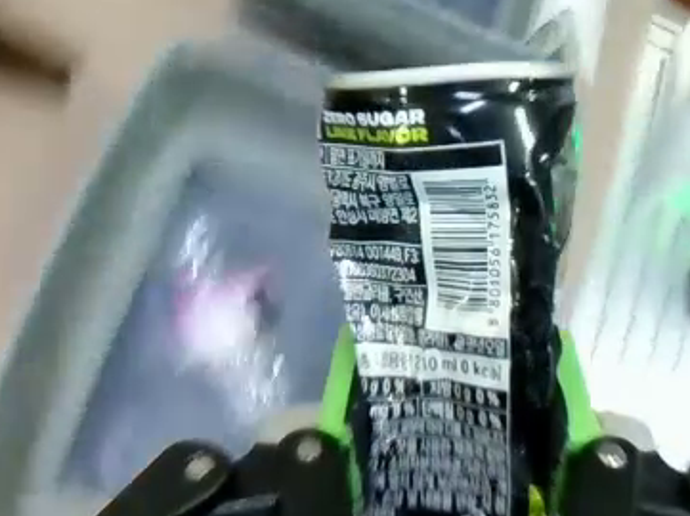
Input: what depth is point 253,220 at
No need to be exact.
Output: 45 cm
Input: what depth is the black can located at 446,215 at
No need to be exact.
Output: 12 cm
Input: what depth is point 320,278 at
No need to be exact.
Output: 45 cm
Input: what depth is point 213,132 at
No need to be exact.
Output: 42 cm
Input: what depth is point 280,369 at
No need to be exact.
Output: 43 cm
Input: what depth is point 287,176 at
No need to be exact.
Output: 43 cm
